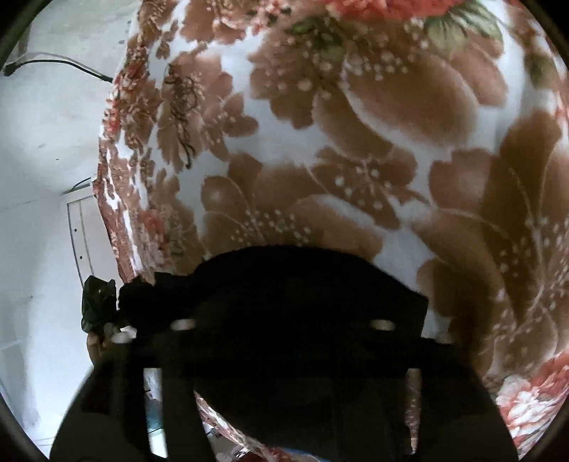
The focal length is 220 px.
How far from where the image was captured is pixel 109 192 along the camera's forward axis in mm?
625

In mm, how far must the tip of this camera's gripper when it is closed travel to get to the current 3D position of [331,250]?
53

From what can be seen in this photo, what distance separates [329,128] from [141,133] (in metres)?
0.428

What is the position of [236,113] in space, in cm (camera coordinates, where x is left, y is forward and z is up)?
(4.9, 19.5, 11.7)

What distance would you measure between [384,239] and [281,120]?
4.85 inches

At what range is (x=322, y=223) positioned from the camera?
165mm

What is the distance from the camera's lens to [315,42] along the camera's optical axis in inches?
5.20

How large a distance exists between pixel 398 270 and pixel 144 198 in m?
0.479

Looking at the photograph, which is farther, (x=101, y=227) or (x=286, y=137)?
(x=101, y=227)

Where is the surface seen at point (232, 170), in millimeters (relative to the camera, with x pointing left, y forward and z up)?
(53, 212, 60)

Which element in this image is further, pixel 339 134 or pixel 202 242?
pixel 202 242

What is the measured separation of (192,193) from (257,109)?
15.0 cm

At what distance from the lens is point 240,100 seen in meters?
0.189

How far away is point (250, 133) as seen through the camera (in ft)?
0.614

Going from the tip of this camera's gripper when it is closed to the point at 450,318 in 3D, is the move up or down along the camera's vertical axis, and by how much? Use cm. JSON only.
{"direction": "down", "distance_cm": 2.7}

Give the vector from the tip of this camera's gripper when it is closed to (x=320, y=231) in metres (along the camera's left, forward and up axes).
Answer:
(-0.026, 0.038, 0.035)

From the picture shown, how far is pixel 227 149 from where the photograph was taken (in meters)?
0.211

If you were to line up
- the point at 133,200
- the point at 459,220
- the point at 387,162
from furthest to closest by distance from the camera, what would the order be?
the point at 133,200 → the point at 387,162 → the point at 459,220

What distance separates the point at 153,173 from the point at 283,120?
31.5 cm

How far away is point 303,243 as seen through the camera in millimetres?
179

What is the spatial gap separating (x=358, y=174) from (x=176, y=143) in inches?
10.89

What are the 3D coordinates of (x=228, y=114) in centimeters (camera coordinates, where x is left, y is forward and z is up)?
(6.0, 20.2, 12.1)

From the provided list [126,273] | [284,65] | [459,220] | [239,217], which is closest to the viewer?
[459,220]

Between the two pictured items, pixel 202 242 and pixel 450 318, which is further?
pixel 202 242

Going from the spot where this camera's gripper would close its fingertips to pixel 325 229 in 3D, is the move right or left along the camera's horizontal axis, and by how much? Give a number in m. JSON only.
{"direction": "right", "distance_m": 0.030}

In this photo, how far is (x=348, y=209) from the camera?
149mm

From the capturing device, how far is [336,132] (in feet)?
0.464
